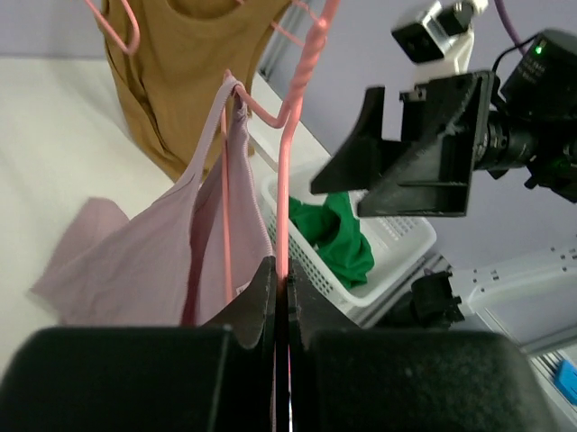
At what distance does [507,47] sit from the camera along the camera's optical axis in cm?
67.9

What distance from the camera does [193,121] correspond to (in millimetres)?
573

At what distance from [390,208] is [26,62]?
28.21 inches

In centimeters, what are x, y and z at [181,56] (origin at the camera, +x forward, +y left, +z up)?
(53.9, 16.7, 25.3)

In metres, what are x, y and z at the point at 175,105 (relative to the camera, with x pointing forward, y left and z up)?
(0.585, 0.191, 0.190)

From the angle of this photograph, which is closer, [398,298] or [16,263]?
[16,263]

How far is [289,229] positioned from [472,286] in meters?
0.30

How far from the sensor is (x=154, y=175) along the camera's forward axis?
613 mm

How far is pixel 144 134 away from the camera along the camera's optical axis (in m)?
0.62

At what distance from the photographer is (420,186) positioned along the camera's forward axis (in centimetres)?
25.4

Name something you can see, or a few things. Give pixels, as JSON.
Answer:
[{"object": "pink hanger", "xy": [285, 181]}]

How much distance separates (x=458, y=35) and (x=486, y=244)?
2.243 feet

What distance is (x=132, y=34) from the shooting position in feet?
1.81

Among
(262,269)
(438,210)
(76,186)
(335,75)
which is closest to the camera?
(262,269)

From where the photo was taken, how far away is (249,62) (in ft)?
1.64

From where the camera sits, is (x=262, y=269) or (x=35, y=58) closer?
(x=262, y=269)

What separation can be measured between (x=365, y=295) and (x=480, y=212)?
1.473ft

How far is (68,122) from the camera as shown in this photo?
0.59 metres
